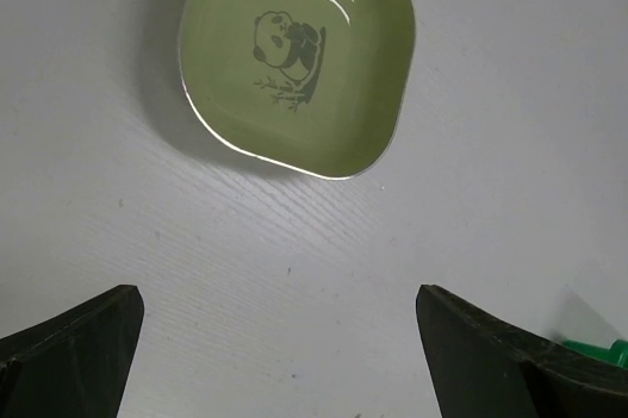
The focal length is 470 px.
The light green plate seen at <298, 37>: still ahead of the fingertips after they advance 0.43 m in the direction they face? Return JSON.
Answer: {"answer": false}
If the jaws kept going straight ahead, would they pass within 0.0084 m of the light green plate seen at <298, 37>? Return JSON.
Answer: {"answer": false}
